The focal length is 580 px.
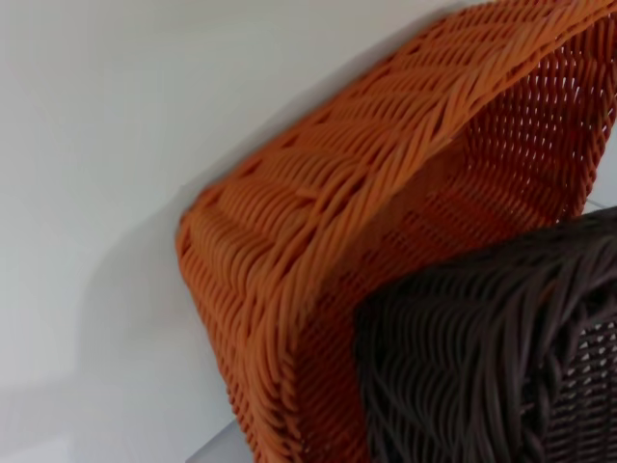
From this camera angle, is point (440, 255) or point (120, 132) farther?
point (440, 255)

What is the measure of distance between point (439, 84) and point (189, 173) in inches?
4.21

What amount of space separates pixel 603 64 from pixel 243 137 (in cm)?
21.4

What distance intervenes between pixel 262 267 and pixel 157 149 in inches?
2.78

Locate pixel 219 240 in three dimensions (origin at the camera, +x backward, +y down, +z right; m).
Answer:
(-0.211, 0.003, -0.035)

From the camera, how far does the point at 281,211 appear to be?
0.674 feet

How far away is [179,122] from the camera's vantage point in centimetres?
22.4

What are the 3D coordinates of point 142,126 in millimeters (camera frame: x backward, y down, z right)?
(-213, -38, -63)

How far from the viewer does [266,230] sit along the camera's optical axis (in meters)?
0.202

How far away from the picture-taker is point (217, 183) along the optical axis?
24.6cm

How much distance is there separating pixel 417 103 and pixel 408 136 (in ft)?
0.085

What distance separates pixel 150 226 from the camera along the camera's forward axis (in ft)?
0.781

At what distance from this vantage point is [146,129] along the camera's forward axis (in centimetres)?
21.4

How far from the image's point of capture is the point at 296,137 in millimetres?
260

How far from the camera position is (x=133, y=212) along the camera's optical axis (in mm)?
228

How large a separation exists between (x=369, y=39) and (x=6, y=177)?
179 mm

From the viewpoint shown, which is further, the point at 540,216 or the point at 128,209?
the point at 540,216

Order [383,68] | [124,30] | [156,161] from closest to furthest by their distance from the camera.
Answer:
[124,30]
[156,161]
[383,68]

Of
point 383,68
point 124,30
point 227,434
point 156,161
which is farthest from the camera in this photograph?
point 227,434

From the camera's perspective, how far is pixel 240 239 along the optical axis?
20.3 centimetres

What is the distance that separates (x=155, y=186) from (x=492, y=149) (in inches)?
10.09

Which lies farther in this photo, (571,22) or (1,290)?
(571,22)

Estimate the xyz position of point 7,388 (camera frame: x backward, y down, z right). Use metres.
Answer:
(-0.222, 0.059, -0.116)
